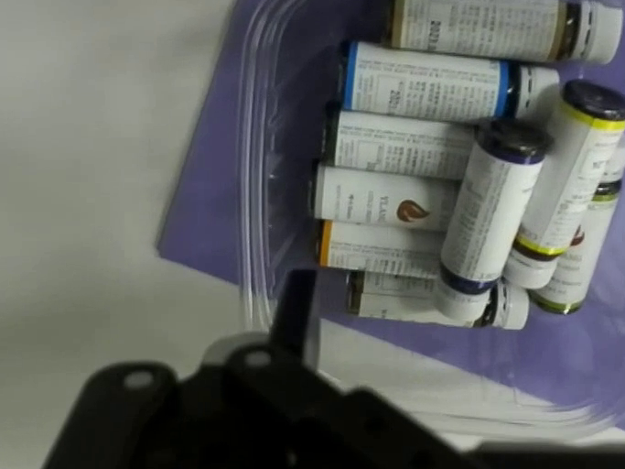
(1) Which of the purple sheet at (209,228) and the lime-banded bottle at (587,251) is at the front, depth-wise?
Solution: The lime-banded bottle.
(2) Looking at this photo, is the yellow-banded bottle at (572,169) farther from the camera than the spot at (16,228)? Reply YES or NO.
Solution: NO.
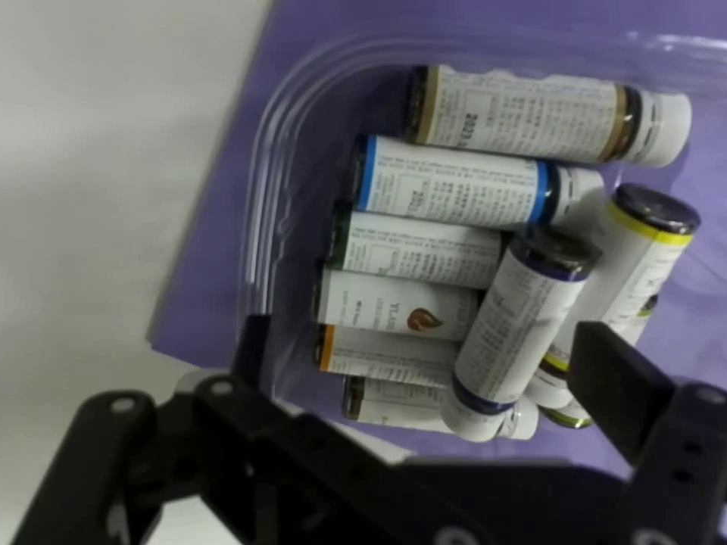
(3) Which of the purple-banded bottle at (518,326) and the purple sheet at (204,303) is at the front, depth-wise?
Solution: The purple-banded bottle.
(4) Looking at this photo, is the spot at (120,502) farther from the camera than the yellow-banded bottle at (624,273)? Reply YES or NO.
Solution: NO.
